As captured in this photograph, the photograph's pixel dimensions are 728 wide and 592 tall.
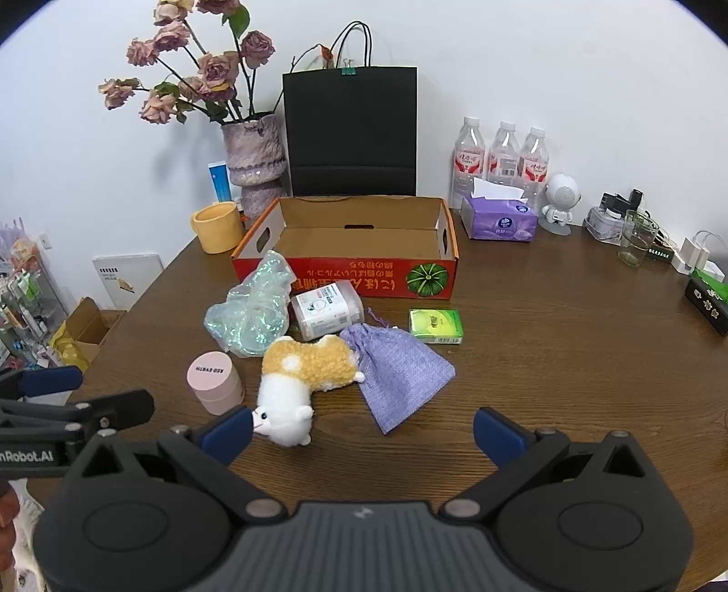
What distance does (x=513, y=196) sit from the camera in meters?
0.597

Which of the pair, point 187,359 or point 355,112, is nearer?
point 187,359

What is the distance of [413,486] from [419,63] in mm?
729

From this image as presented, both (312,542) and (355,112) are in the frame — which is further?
(355,112)

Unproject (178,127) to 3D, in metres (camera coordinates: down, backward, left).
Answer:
(-0.531, -0.673, 0.489)

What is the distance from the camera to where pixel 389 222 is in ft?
2.106

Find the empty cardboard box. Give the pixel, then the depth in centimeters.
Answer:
(350, 246), 60.7 centimeters

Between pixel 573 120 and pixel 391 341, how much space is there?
0.654 m

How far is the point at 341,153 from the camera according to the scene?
1.917ft

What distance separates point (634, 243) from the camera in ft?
1.781

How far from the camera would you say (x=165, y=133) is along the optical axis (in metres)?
0.684

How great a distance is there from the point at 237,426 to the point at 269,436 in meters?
0.211

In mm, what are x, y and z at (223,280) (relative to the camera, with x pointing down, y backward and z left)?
(-86, -556, 247)

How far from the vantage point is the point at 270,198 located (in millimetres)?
697

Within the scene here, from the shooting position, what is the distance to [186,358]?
0.425 metres

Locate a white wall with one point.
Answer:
[568,68]

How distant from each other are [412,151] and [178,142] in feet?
2.062

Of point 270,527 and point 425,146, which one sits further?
point 425,146

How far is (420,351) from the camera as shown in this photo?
1.153 feet
